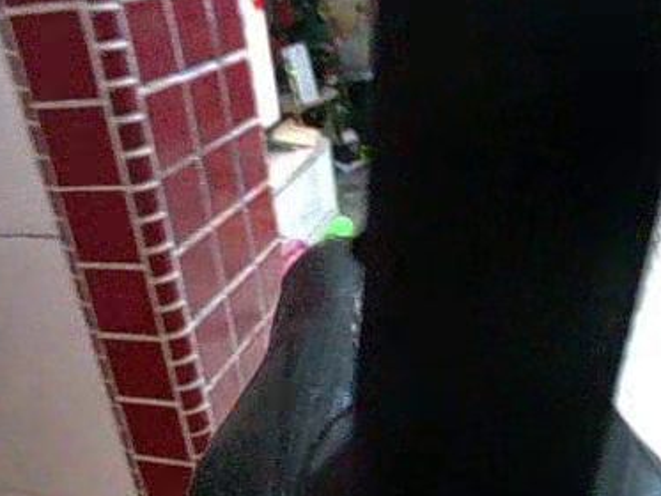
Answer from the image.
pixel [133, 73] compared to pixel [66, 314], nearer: pixel [133, 73]
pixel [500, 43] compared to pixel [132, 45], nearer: pixel [500, 43]
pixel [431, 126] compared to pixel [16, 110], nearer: pixel [431, 126]
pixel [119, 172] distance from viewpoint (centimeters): 40.4
